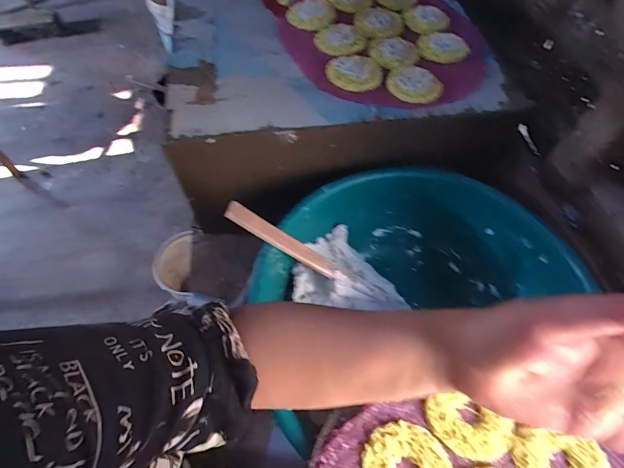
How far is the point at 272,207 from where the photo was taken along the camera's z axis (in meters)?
0.65

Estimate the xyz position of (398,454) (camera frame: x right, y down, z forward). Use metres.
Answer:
(0.084, 0.211, 0.344)

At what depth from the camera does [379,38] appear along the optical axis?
0.58m

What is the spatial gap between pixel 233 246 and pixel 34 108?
1883 millimetres

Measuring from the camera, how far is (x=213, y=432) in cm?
26.3

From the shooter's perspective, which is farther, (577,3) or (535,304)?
(577,3)

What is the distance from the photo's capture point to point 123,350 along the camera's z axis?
21.6 centimetres

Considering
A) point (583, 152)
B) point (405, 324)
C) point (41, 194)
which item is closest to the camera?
point (405, 324)

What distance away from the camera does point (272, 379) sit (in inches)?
10.70

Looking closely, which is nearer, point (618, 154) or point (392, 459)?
point (392, 459)

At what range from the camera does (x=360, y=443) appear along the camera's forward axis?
351 mm

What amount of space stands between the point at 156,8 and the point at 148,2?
0.07m

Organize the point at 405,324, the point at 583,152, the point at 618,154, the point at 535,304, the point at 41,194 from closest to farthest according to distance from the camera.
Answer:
the point at 535,304, the point at 405,324, the point at 583,152, the point at 618,154, the point at 41,194

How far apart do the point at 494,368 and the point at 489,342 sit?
15 mm

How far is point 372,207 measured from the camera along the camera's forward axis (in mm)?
587

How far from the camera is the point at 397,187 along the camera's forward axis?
1.849ft

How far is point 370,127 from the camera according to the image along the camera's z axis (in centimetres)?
50.1

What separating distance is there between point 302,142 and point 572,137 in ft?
1.28

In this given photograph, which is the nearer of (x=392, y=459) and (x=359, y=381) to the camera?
(x=359, y=381)

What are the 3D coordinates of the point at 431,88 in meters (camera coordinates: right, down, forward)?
(0.171, -0.207, 0.512)

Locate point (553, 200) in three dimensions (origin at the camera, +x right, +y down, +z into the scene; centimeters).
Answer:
(39.8, -5.5, 59.0)

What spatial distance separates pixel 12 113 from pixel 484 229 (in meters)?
2.10

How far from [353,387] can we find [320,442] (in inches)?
5.42
